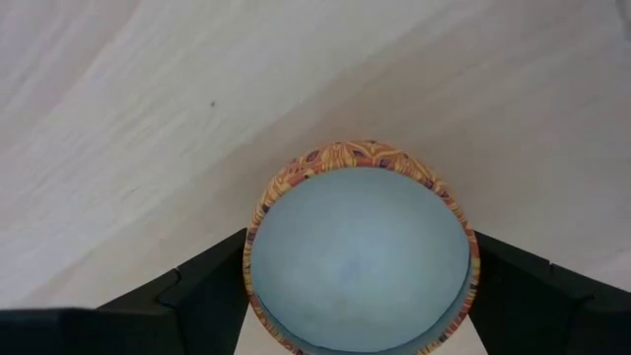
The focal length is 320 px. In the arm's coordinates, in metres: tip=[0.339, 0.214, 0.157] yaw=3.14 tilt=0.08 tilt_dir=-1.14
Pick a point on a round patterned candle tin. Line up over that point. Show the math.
Round patterned candle tin: at (360, 257)
Going straight down, the gripper lands at: (347, 236)
Offset right in the image ≈ 0.002 m
Offset up in the image ≈ 0.008 m (measured parallel to the ground, though from here the point appears below the landing spot)
Image right, in the arm's axes = (cos(yaw), sin(yaw)) = (cos(3.14), sin(3.14)) = (-1.000, 0.002)
Image up, in the arm's axes = (-sin(yaw), cos(yaw)) = (-0.002, -1.000)
Move = offset right * image right + offset up * image up = 0.002 * (-1.000, 0.002) + 0.008 * (-0.002, -1.000) = (-0.002, -0.008) m
New position = tip + move = (0.339, 0.214) + (-0.002, -0.008) = (0.337, 0.206) m
Distance to move = sqrt((-0.002)^2 + (-0.008)^2) = 0.008 m
Already lined up (within 0.02 m)? 0.008 < 0.02, so yes
